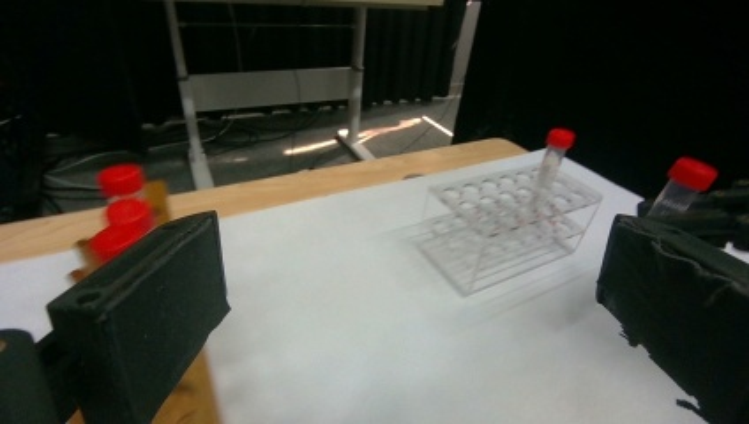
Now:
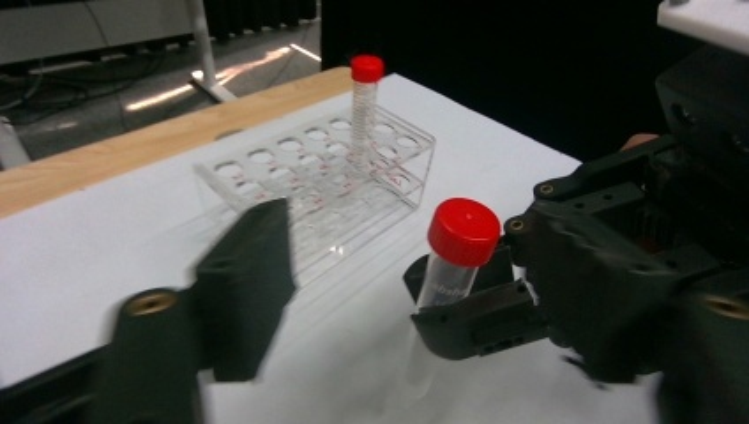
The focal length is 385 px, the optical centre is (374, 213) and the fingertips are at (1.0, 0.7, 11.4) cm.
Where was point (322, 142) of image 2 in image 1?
[513, 186]
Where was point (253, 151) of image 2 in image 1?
[466, 183]
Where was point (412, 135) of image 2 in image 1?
[581, 191]
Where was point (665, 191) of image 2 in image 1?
out of view
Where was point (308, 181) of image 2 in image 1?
[508, 208]
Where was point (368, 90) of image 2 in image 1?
[557, 153]
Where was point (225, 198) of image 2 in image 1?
[453, 210]
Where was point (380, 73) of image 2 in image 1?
[570, 142]
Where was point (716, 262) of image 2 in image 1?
out of view
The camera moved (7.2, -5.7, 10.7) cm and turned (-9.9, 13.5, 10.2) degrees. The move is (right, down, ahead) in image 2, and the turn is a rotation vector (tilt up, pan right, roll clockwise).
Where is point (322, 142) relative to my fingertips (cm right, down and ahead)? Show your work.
Match in image 1: (513, 186)
Lens distortion: small
Without the rotation = (513, 186) rotated by (9.9, -13.5, -10.2) degrees = (407, 105)
Shift in x = 407 − 322 = 85 px
Pixels from centre = 407 − 374 = 33 px
Depth = (focal length × move right − pixels from centre × move ahead) ÷ shift = (385 × 7.2 − 33 × 10.7) ÷ 85 = (2772 − 353.1) ÷ 85 = 2418.9 ÷ 85 = 28.5 cm
Right of the camera = (x − centre x) × depth ÷ focal length = (322 − 374) × 28.5 ÷ 385 = -3.8 cm
Down from the camera = (y − centre y) × depth ÷ focal length = (142 − 213) × 28.5 ÷ 385 = -5.3 cm
Offset = (right, down, depth) − fingertips = (-3.8, -5.3, 28.5) − (1.0, 0.7, 11.4) = (-4.8, -6.0, 17.1) cm
Between the fingers? no
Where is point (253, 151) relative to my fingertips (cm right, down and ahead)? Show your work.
Match in image 1: (466, 183)
Lens distortion: small
Without the rotation = (466, 183) rotated by (9.9, -13.5, -10.2) degrees = (363, 108)
Shift in x = 363 − 253 = 110 px
Pixels from centre = 363 − 374 = -11 px
Depth = (focal length × move right − pixels from centre × move ahead) ÷ shift = (385 × 7.2 − (-11) × 10.7) ÷ 110 = (2772 − (-117.7)) ÷ 110 = 2889.7 ÷ 110 = 26.3 cm
Right of the camera = (x − centre x) × depth ÷ focal length = (253 − 374) × 26.3 ÷ 385 = -8.3 cm
Down from the camera = (y − centre y) × depth ÷ focal length = (151 − 213) × 26.3 ÷ 385 = -4.2 cm
Offset = (right, down, depth) − fingertips = (-8.3, -4.2, 26.3) − (1.0, 0.7, 11.4) = (-9.3, -4.9, 14.9) cm
Between the fingers? no
